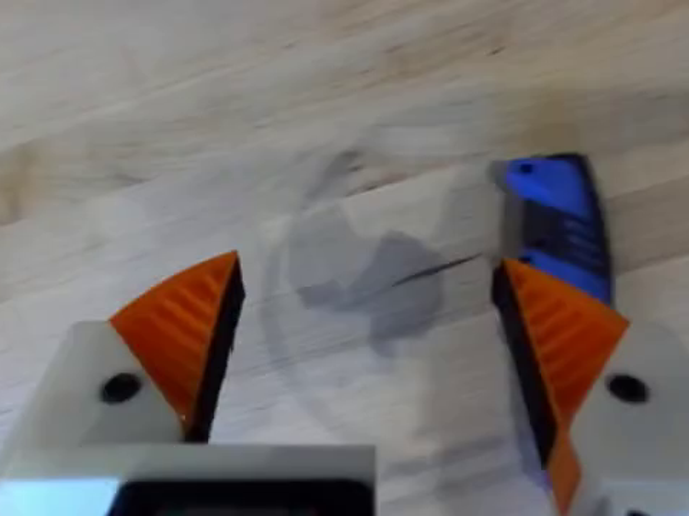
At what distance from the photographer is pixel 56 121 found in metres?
0.337

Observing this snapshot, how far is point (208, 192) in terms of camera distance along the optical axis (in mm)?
332

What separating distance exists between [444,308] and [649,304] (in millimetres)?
125

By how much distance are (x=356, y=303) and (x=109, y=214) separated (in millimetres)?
166

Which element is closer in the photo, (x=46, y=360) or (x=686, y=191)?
(x=686, y=191)

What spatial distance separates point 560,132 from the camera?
0.310 m

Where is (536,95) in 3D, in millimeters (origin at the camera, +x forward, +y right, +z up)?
(310, 115, 98)

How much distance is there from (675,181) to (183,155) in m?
0.301

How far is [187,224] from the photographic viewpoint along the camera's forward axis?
0.334 meters

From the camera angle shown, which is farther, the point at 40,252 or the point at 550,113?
the point at 40,252

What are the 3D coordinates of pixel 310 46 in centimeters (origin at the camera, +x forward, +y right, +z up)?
(31.9, -2.0, 12.9)

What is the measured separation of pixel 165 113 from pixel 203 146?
0.102 ft

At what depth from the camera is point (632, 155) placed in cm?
30.8

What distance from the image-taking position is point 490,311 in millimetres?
324

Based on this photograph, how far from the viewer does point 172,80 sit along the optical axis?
328 mm

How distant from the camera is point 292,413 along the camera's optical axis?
339mm

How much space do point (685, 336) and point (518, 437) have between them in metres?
0.120

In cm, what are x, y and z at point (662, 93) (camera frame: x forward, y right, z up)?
(30.3, 18.9, 9.8)

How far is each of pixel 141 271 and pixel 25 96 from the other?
13.3cm

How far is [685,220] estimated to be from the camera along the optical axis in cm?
30.9

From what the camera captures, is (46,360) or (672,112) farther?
(46,360)
